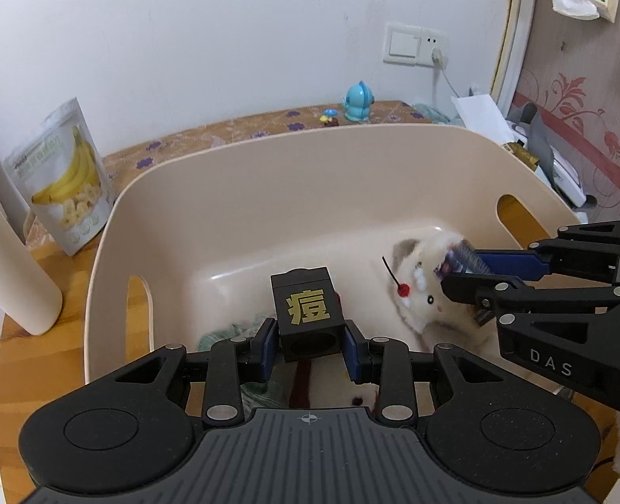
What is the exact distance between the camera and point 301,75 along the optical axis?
47.3 cm

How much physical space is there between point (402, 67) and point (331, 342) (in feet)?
1.998

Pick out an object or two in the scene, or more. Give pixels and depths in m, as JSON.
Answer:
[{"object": "beige tub", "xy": [270, 181], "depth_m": 0.212}, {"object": "black cube", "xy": [306, 308], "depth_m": 0.139}]

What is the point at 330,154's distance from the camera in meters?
0.214

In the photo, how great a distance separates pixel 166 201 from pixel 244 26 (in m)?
0.377

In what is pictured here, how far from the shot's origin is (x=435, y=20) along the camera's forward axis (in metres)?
0.447

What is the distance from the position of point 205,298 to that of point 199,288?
11 mm

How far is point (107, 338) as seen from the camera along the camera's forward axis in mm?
107

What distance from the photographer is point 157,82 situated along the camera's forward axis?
0.380 metres

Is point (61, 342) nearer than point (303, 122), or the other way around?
point (61, 342)

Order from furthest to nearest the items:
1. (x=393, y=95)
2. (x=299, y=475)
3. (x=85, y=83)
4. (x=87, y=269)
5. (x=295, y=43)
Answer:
1. (x=393, y=95)
2. (x=295, y=43)
3. (x=85, y=83)
4. (x=87, y=269)
5. (x=299, y=475)

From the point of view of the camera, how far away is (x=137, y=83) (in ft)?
1.199

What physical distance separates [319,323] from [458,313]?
11.1 centimetres

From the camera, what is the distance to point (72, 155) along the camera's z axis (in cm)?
24.2

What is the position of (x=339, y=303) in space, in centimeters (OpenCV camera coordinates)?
(1.4, 2.4, 14.0)

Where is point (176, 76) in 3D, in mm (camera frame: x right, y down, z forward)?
(-218, -287, 389)

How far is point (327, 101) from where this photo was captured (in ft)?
1.742

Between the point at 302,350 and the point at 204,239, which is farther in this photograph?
the point at 204,239
